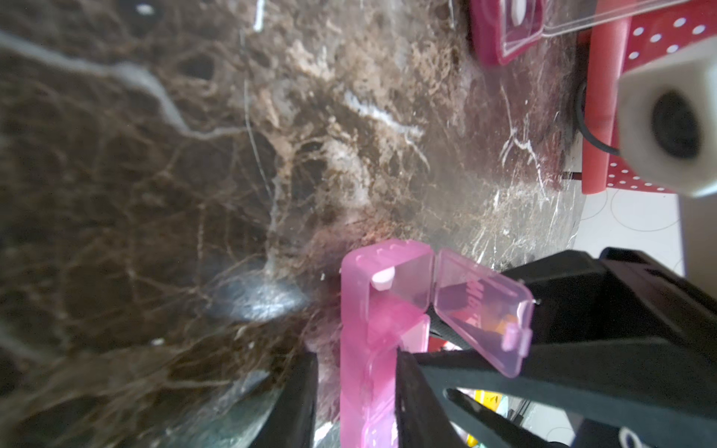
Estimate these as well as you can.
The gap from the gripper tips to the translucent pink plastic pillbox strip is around 5.6cm.
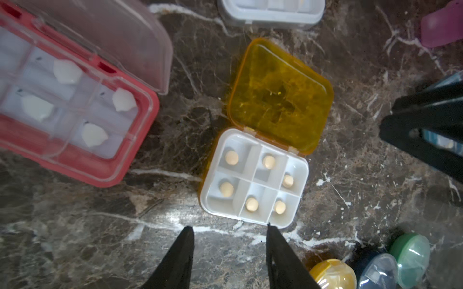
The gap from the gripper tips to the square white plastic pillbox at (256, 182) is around 5.1cm.
